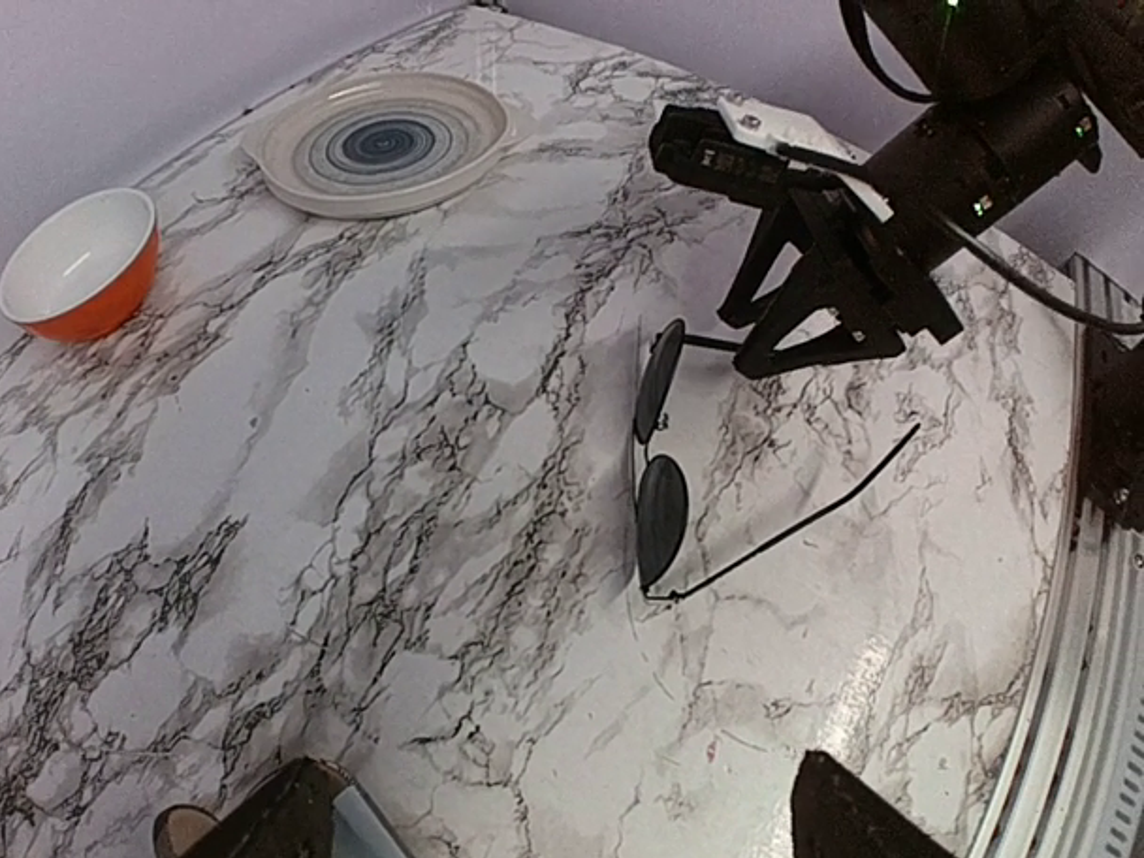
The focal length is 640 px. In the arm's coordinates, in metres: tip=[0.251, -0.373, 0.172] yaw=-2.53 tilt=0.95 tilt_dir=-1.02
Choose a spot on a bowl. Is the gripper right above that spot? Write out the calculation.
Bowl: at (79, 273)
Spot straight below the gripper: (528, 796)
Offset right in the picture: about -0.306 m
Offset up in the picture: about 0.277 m
Picture right, in the arm's axes = (cos(yaw), sin(yaw)) = (cos(-2.53), sin(-2.53)) = (-0.819, -0.574)
Picture up, in the arm's axes = (-sin(yaw), cos(yaw)) = (0.574, -0.819)
Move = offset right * picture right + offset up * picture up = -0.306 * (-0.819, -0.574) + 0.277 * (0.574, -0.819) = (0.410, -0.051) m
New position = tip + move = (0.251, -0.373) + (0.410, -0.051) = (0.661, -0.424) m
Length of the move = sqrt(0.410^2 + (-0.051)^2) = 0.413 m
Lined up (within 0.02 m)? 0.413 >= 0.02, so no
